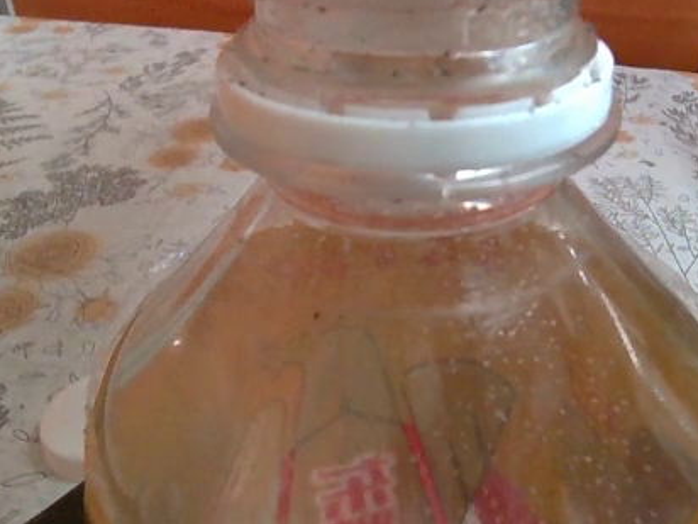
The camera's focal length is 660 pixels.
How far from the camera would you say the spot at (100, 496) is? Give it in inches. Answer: 2.8 inches
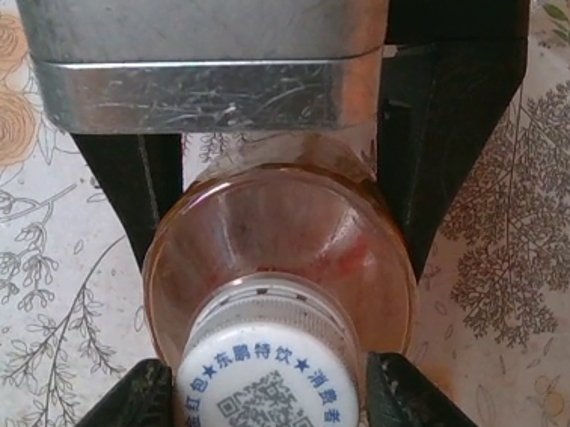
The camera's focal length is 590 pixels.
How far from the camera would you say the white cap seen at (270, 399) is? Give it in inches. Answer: 3.6 inches
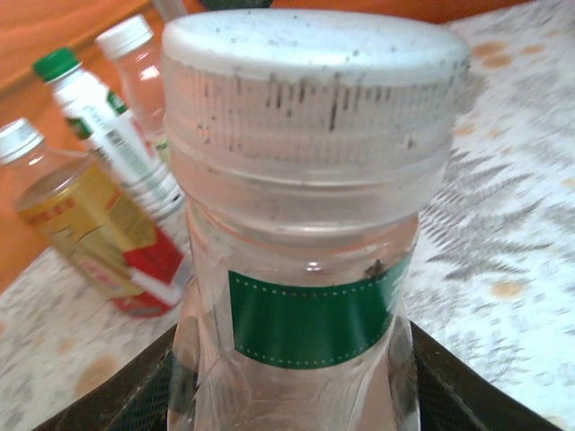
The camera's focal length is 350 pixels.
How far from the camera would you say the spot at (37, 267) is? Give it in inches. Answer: 18.5 inches
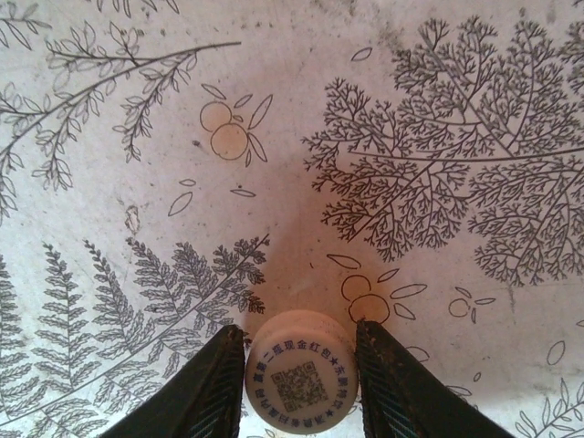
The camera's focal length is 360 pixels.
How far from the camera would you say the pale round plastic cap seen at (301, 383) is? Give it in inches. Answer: 3.5 inches
